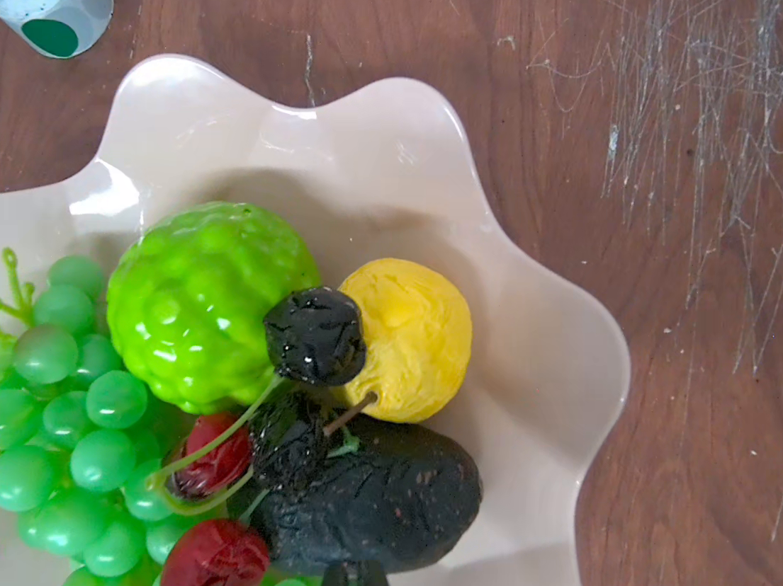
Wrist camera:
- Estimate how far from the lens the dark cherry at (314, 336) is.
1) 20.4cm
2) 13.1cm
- 2)
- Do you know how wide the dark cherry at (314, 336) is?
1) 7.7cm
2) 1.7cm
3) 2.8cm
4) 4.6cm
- 3)
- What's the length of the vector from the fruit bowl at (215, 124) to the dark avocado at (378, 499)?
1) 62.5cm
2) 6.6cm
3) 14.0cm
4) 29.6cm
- 3)
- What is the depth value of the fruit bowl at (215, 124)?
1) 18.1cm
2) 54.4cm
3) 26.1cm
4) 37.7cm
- 1)
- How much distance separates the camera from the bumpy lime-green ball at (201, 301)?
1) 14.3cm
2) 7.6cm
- 1)
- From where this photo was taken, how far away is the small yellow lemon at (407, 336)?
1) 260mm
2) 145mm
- 2)
